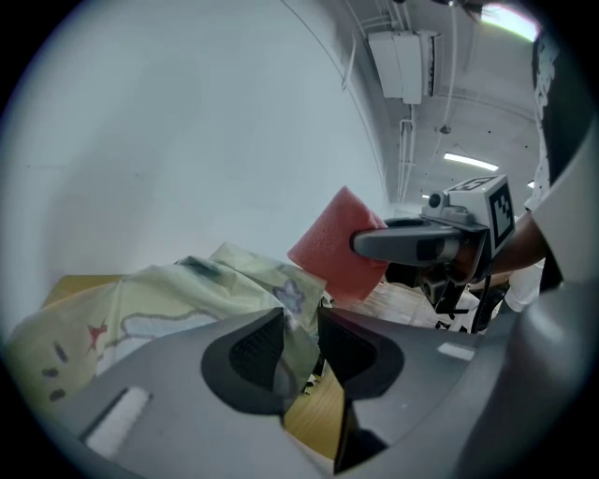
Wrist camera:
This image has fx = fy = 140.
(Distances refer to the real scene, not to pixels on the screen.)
Can you estimate how far point [346, 222] is from point [416, 264]? Tell me briefly.
Answer: I get 7.6 centimeters.
If you measured straight from point [253, 118] to point [309, 128] with a ruler, what would you get? Tell me briefly.
Answer: It's about 33.1 centimeters.
What distance is there between point [385, 164] and point [378, 180]? Tell me briefly.
Answer: Roughly 87.2 centimeters.
Is point [293, 111] further away from the camera than point [309, 128]?
Answer: nope
What's the depth of point [385, 164] in this frame? Tell me briefly.
Answer: Estimated at 258.2 centimeters.
How much more remote from the camera is point [253, 118] than point [416, 264]? Tell me briefly.
Answer: 28.1 centimeters, approximately.
